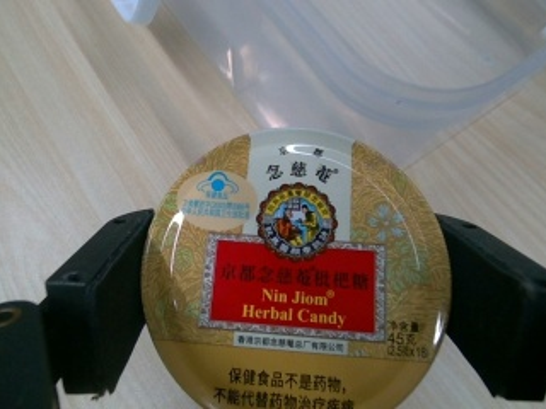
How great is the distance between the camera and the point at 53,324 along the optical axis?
6.3cm

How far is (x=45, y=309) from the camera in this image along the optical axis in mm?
62

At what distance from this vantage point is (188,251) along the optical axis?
0.078 m

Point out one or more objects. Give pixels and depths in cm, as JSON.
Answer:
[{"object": "tin", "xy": [299, 273], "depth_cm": 7.7}]

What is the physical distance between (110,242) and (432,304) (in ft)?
0.222

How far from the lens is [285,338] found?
2.92 inches

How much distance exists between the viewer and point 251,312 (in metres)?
0.075

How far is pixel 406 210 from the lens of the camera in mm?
80

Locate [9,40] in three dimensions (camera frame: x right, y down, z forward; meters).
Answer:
(-0.163, -0.102, 0.218)

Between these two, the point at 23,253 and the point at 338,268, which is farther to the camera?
the point at 23,253

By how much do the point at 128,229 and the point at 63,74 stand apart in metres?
0.182

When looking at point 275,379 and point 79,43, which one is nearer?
point 275,379

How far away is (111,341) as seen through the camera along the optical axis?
6.9 cm

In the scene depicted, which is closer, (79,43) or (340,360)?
(340,360)

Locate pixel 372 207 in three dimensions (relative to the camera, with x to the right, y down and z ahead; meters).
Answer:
(0.021, 0.001, 0.080)

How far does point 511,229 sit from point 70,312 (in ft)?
0.738

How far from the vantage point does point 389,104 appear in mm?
229
